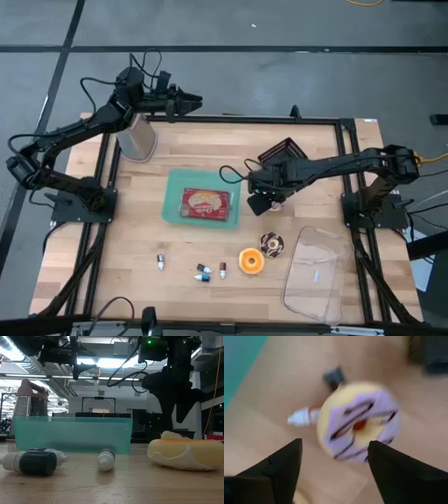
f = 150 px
(1) which is nearer, point [384, 495] or the small white-capped bottle at [305, 416]
Answer in a sentence.
Solution: It's point [384, 495].
(2) Assess if point [400, 442] is at a larger distance from the camera than point [314, 347].
Solution: yep
(3) Quick one: how much further out is point [364, 347] than point [341, 433]? No need to be exact. Tell me briefly.
Solution: By about 2 cm.
(4) More than 12 cm between the camera and point [436, 398]?
Solution: yep
(5) Compute the depth of point [299, 486] in camera coordinates. No need to be exact. Tell me briefly.
Solution: Around 19 cm.
(6) Estimate how far point [436, 398] lies from the small white-capped bottle at [305, 416] in the physical scene. No need to be exact. Answer in a sentence.
Solution: That's roughly 14 cm.
(7) Point [364, 347] to point [384, 495], how far? No need to be exact. Tell me briefly.
Solution: Just about 14 cm.
